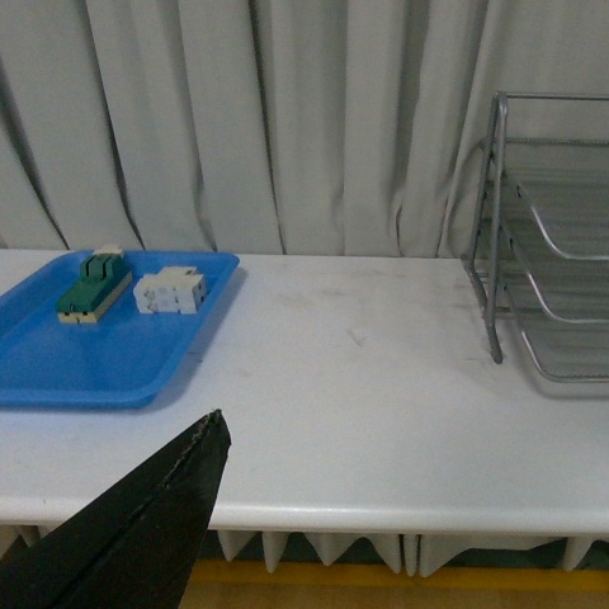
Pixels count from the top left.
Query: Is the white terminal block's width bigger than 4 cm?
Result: Yes
